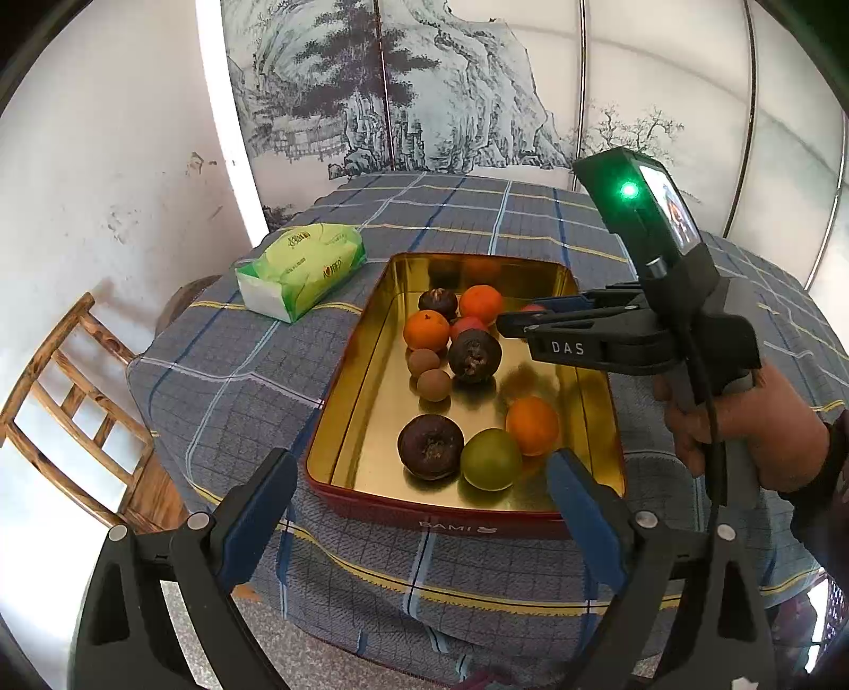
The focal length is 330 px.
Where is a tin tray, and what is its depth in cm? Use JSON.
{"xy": [355, 468], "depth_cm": 21.0}
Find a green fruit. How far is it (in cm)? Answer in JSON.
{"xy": [491, 460], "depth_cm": 17.5}
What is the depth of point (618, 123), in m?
0.540
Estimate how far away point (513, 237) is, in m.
0.432
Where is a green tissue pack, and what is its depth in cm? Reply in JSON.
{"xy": [313, 257], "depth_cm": 32.1}
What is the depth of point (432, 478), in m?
0.190
